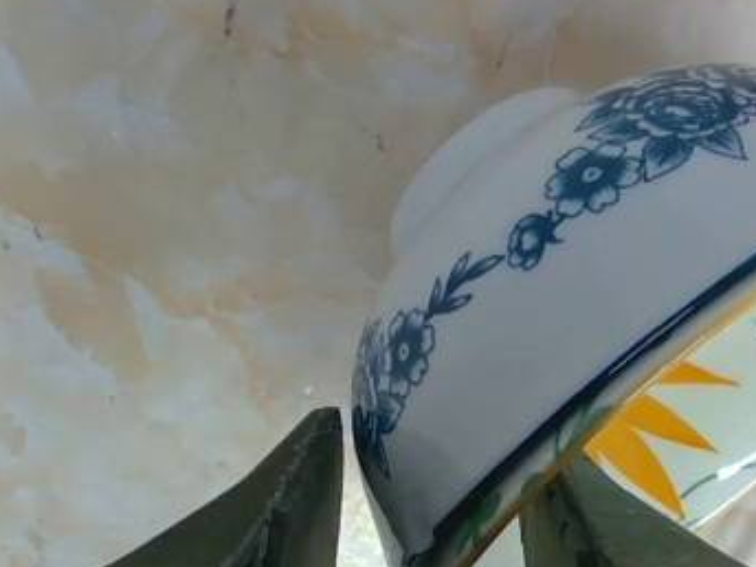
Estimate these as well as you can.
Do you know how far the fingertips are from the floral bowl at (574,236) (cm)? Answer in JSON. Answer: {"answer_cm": 5.3}
